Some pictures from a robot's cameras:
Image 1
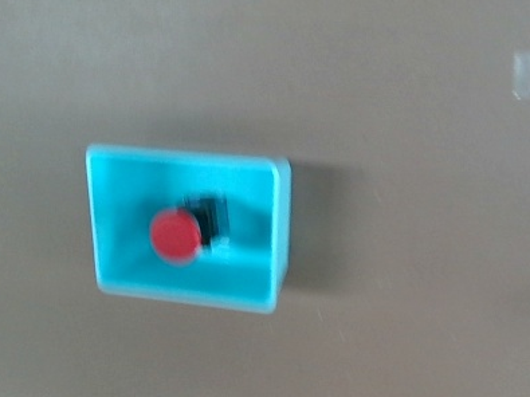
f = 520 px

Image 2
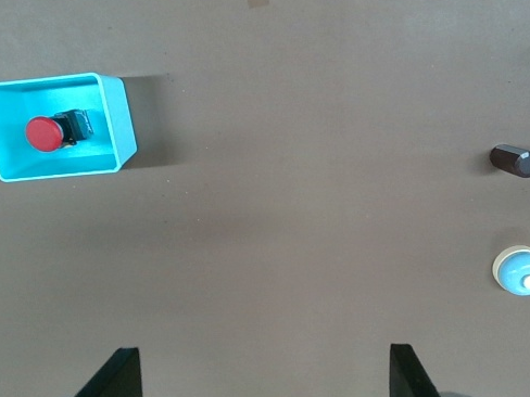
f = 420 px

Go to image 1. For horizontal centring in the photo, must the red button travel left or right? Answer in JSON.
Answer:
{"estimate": "right"}
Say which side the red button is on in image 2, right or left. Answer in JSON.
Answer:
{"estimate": "left"}
